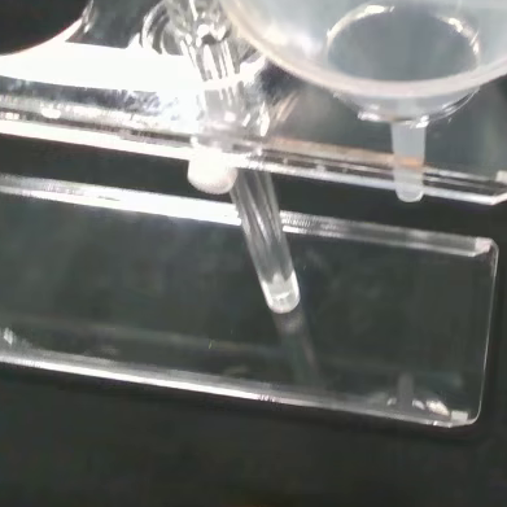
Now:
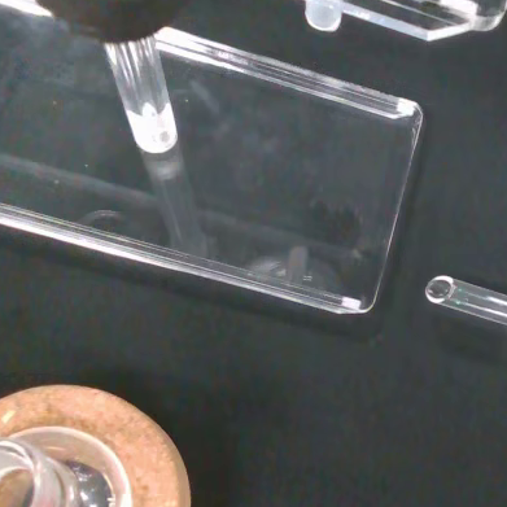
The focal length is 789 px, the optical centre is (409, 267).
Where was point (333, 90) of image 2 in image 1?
[420, 240]
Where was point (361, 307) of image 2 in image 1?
[468, 419]
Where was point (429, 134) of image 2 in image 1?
[506, 264]
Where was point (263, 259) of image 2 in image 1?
[378, 389]
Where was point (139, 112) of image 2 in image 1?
[270, 281]
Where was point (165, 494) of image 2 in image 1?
out of view
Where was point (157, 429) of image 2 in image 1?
out of view
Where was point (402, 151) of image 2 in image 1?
[484, 282]
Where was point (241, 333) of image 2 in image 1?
[369, 453]
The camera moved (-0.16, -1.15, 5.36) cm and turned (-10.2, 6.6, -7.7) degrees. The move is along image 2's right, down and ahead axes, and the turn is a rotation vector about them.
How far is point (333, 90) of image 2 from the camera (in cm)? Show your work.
Match in image 1: (420, 240)
Lens distortion: small
Corrected for the turn = (420, 240) rotated by (10.2, -6.6, 7.7) degrees = (341, 92)
Shift in x = 341 - 333 = 8 px, too small to triangulate
Estimated depth ≈ 33.4 cm
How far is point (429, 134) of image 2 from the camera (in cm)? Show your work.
Match in image 1: (506, 264)
Lens distortion: small
Corrected for the turn = (506, 264) rotated by (10.2, -6.6, 7.7) degrees = (424, 130)
Shift in x = 424 - 429 = -5 px, too small to triangulate
Estimated depth ≈ 33.6 cm
